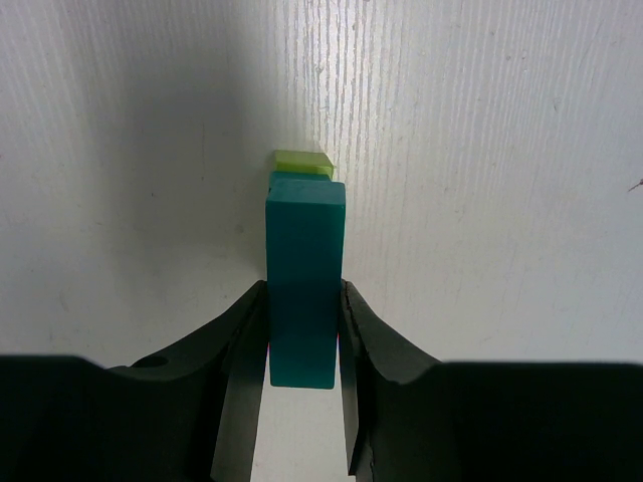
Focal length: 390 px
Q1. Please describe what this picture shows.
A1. A black two-fingered gripper is closed on a teal block, with a lime-green piece partly visible behind it, above a pale surface.

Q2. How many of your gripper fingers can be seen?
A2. Two fingers.

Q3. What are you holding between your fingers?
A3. I am holding a teal rectangular block.

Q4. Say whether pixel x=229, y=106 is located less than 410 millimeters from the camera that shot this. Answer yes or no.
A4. yes

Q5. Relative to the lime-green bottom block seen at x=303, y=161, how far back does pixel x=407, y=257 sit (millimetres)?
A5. roughly 43 millimeters

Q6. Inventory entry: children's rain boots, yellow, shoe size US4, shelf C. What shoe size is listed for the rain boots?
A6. US4

